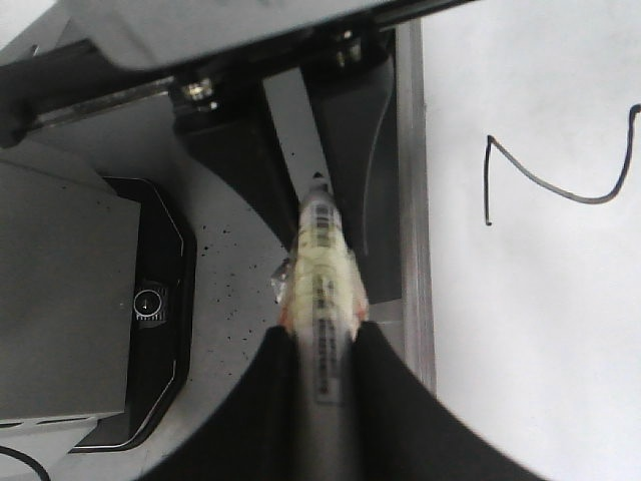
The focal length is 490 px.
Which is farther out, point (291,439) or the marker @ (323,271)?
The marker @ (323,271).

The marker @ (323,271) and point (505,418): distance?
184mm.

What is the distance between the camera and point (43,335)?
632mm.

Of point (505,418) and point (77,398), which lies nearer to the camera?
Point (505,418).

Seen from the camera, which is farther off, point (614,115) or point (176,365)?
Point (176,365).

Compute the norm of the vector from point (77,398) to point (614,115).
729mm.

What distance separates point (199,375) from point (291,439)?
1050mm.

What's the depth of point (199,375) in this frame?
1068mm.

